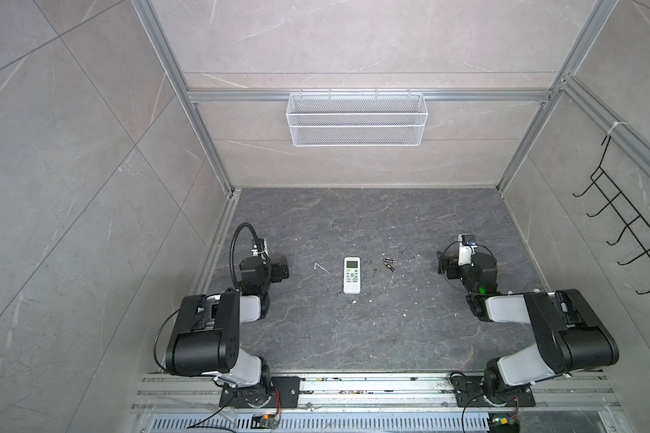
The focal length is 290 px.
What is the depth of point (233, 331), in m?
0.481
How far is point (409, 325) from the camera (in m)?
0.865
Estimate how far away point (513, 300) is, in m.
0.597
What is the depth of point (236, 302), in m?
0.508
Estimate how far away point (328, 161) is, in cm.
117.0
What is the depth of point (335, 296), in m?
0.921
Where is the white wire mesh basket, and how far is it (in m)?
(323, 124), 0.896 m
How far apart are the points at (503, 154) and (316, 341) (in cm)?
98.2
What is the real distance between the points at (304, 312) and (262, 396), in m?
0.251
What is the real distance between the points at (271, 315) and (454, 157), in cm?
89.1
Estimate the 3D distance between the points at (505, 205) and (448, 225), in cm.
32.6
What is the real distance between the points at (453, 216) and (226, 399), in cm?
95.3
